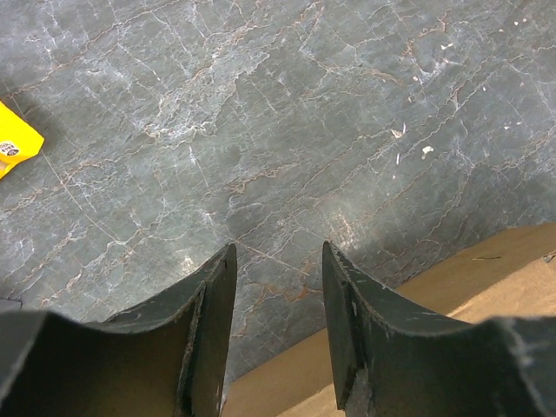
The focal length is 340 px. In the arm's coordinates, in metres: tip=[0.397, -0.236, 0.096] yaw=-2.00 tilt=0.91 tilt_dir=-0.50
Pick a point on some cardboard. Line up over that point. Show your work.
Cardboard: pixel (505, 275)
Spot straight below the gripper: (268, 242)
Error right in the image ≈ 0.106 m
Error up in the image ≈ -0.012 m
Image right, in the arm's axes = (cos(yaw), sin(yaw)) = (cos(-2.00), sin(-2.00)) = (-0.416, -0.909)
Image up, in the arm's axes = (-sin(yaw), cos(yaw)) = (0.909, -0.416)
Move = error right × image right + error up × image up = 0.106 × (-0.416, -0.909) + (-0.012) × (0.909, -0.416) = (-0.055, -0.091) m
Goal = tip + move = (0.397, -0.236) + (-0.055, -0.091) = (0.342, -0.327) m
Length of the move = √((-0.055)² + (-0.091)²) = 0.106 m
Lined up already (within 0.02 m)? 0.106 ≥ 0.02, so no
